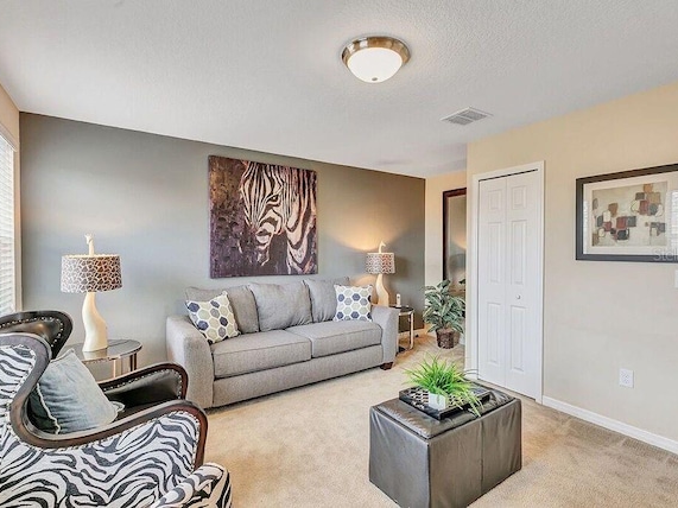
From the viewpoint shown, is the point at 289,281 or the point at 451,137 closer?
the point at 451,137

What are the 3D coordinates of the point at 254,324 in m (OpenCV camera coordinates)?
(-0.84, 0.70, 3.63)

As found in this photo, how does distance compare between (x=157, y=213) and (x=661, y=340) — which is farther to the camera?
(x=157, y=213)

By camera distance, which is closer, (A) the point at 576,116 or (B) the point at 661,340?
(B) the point at 661,340

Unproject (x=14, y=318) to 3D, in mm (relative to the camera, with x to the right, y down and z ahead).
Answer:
(-1484, 296, 1679)

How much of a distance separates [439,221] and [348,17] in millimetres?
4013

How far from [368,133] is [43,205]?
2.82 m

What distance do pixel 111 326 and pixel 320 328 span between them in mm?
1897

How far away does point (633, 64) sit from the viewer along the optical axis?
6.83ft

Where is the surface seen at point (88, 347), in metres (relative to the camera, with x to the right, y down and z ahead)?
(-1.79, 0.67, 2.62)

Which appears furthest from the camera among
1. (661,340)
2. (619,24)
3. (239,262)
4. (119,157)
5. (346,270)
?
(346,270)

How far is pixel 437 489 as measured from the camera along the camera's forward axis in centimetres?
168

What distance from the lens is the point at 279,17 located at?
1.68 meters

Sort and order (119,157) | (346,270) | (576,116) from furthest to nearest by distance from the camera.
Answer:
(346,270), (119,157), (576,116)

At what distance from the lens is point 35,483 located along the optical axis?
1266 mm

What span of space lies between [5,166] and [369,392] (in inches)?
131

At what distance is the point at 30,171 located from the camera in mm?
2954

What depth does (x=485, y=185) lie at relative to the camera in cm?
348

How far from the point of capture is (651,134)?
2414mm

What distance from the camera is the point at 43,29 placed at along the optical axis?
1.77 m

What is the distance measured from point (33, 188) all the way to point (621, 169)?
4.50 m

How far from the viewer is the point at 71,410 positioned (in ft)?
4.75

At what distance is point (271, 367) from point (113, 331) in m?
1.47
